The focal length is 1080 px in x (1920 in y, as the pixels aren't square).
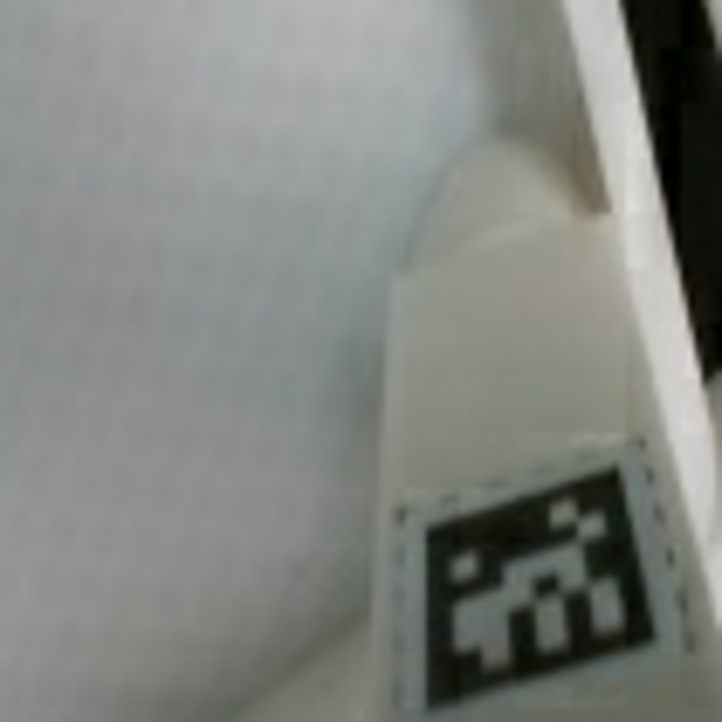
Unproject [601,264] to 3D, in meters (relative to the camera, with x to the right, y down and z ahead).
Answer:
(0.031, -0.007, 0.139)

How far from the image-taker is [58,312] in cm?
18.2

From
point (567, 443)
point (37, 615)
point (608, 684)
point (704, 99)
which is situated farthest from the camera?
point (37, 615)

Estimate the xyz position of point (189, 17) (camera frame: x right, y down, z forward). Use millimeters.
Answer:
(-25, -29, 171)

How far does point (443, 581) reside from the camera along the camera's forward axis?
4.13 inches

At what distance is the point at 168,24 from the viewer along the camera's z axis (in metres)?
0.172

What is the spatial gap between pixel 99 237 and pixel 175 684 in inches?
1.82

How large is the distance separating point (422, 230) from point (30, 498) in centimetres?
7.0

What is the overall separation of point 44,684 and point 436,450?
102 mm

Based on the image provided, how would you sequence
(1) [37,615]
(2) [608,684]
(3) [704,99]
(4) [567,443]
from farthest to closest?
(1) [37,615] → (3) [704,99] → (4) [567,443] → (2) [608,684]

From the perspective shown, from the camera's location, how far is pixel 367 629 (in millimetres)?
188

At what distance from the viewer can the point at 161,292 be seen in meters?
0.181

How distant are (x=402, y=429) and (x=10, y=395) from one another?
8.5 cm

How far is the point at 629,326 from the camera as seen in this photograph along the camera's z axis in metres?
0.126

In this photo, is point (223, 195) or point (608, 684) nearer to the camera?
point (608, 684)

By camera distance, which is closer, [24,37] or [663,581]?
[663,581]

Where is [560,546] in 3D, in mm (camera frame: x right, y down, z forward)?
(19, 10, 103)

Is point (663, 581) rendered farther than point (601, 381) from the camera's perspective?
No

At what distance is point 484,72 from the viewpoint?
0.555 feet

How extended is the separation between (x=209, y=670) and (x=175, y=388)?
30 millimetres

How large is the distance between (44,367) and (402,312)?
0.068 meters

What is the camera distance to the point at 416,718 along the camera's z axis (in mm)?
80

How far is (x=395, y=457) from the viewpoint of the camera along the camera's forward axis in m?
0.122
